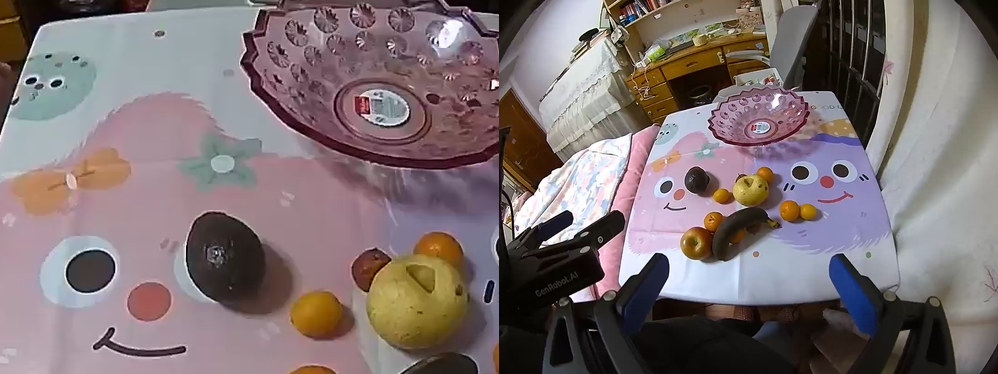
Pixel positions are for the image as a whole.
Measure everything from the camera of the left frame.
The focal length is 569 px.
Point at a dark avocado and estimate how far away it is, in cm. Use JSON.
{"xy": [225, 255], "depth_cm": 39.5}
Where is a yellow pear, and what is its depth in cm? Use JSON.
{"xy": [418, 299], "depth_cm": 35.9}
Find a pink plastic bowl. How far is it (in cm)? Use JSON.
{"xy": [389, 80], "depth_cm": 56.1}
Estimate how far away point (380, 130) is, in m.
0.521
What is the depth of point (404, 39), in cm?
56.0
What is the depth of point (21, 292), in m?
0.441
